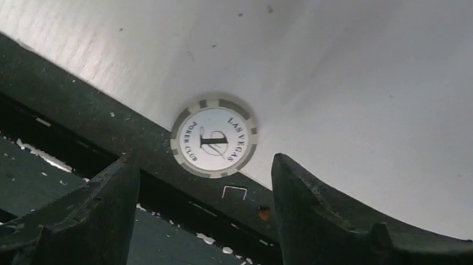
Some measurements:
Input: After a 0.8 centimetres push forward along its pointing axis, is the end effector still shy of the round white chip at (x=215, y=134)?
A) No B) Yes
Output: B
